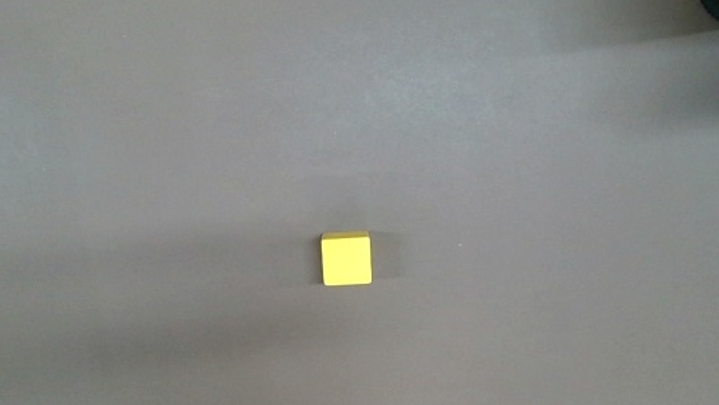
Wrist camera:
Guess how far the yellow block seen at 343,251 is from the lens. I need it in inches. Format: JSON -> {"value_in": 22.2}
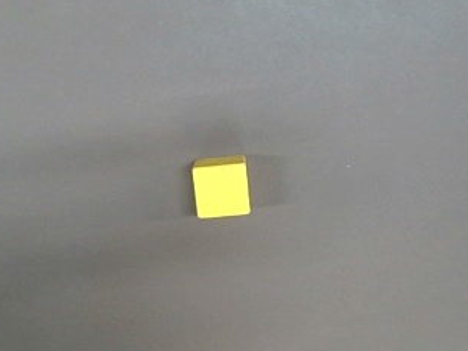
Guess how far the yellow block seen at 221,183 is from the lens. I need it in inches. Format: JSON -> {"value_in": 21.3}
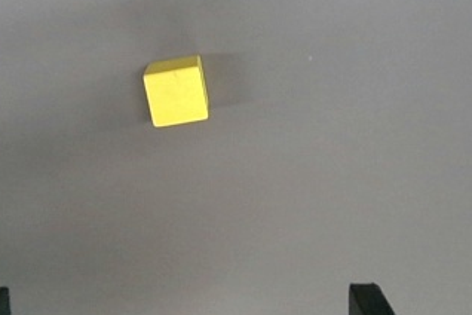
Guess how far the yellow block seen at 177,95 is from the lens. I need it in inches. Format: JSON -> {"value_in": 19.8}
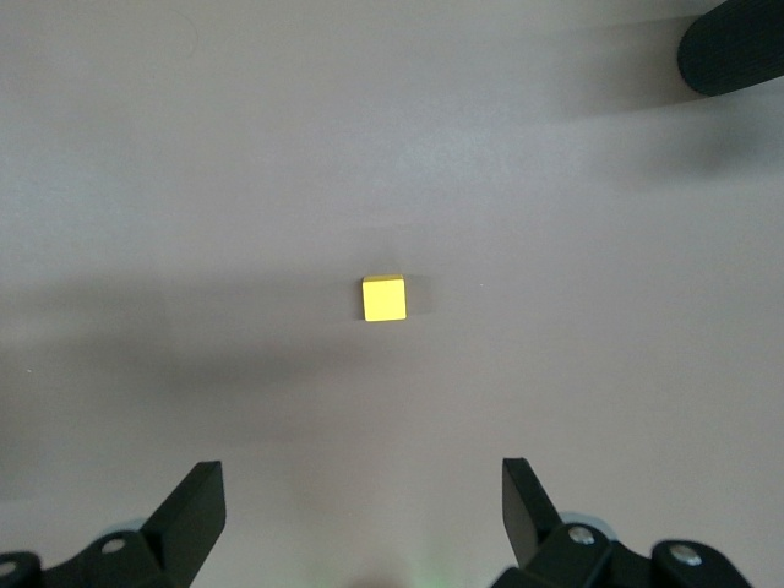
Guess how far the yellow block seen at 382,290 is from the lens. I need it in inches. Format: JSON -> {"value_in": 22.3}
